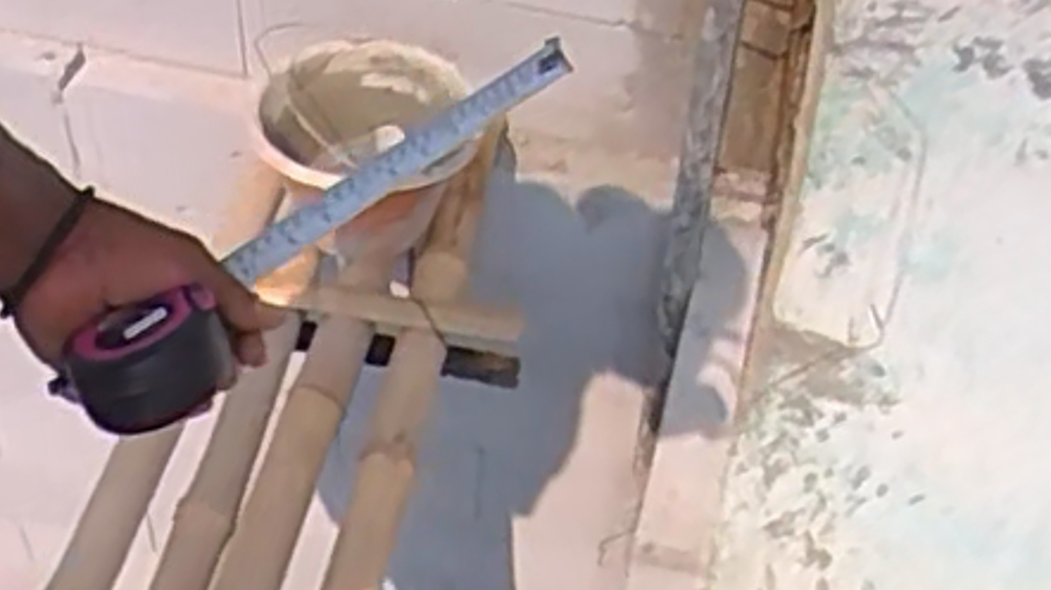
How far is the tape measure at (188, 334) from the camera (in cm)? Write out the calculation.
Endpoints: (49, 389), (573, 65)
Real span ≈ 32.9 cm
Span in pixels = √((573 - 49)² + (389 - 65)²) = 616 px
Focal length ≈ 1380 px
Distance from the camera = focal length · real span / span in pixels = 1380 · 32.9 / 616 = 73.7 cm
